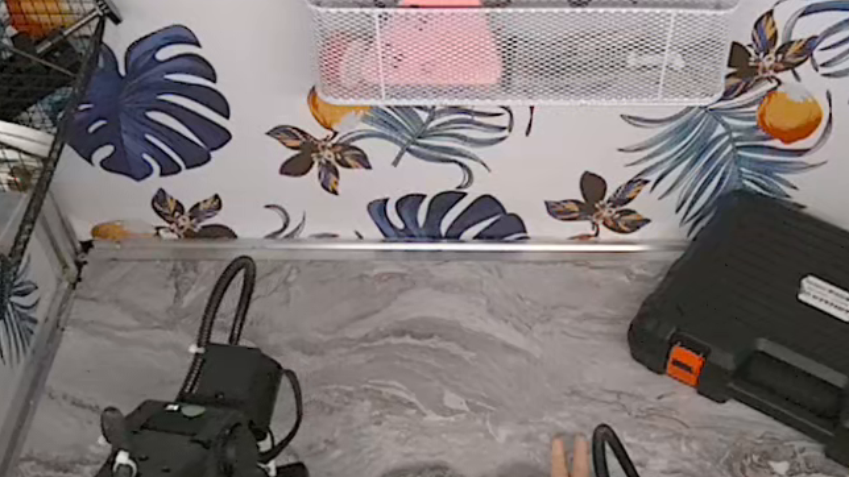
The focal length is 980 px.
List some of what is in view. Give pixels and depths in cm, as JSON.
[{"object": "pink triangle item", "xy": [442, 21], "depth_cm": 93.8}]
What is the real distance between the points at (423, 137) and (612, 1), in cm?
26.6
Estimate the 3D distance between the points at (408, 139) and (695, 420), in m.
0.469
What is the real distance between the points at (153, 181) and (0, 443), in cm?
36.0
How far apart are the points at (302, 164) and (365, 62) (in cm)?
30.3
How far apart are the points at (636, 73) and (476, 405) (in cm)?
39.2
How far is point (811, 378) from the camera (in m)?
1.040
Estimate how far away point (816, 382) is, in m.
1.034
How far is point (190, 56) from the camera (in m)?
1.064
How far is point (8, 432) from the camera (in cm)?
112.8
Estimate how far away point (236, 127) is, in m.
1.149
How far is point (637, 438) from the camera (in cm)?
106.2
